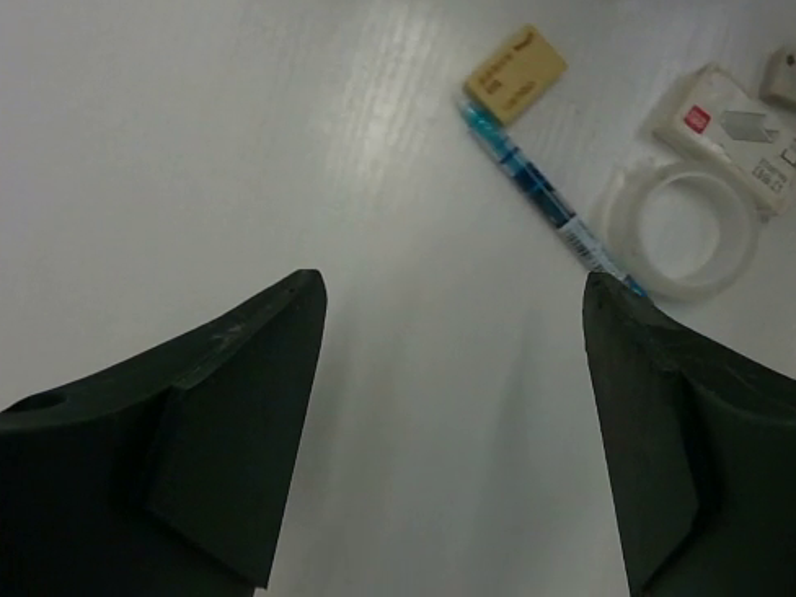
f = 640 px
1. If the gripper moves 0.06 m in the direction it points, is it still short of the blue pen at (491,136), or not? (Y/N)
Y.
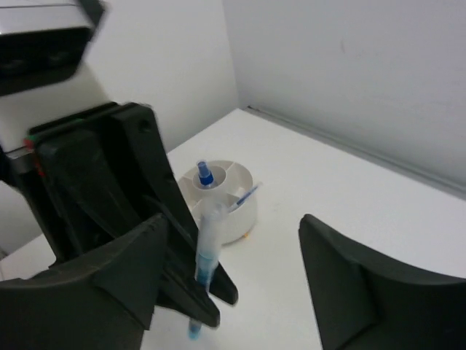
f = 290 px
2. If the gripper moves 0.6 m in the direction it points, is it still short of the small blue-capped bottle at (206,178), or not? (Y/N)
N.
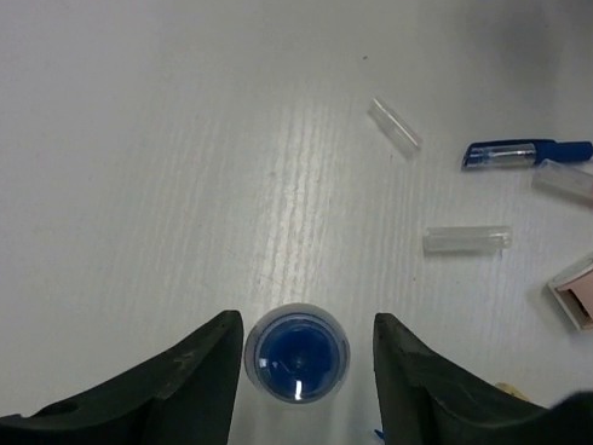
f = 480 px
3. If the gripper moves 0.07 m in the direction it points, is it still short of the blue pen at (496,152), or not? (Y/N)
Y.
